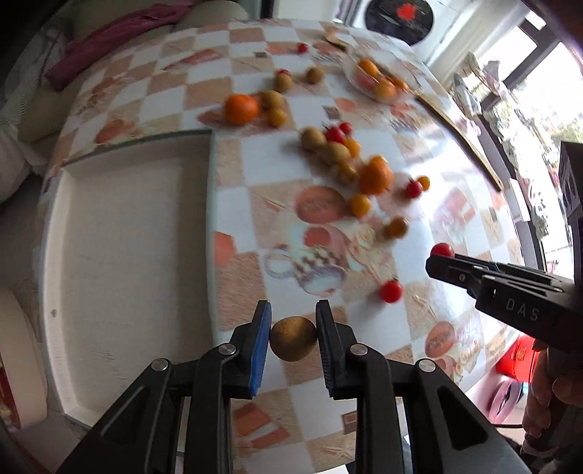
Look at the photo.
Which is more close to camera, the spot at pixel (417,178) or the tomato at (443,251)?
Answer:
The tomato at (443,251) is nearer the lens.
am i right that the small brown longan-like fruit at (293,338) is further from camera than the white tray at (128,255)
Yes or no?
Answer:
no
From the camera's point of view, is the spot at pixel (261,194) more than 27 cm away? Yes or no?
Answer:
no
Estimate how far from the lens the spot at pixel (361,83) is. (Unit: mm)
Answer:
The depth is 241 mm.
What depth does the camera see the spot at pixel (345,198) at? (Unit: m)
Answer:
Its depth is about 0.22 m.
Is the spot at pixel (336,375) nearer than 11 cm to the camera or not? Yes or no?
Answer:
yes
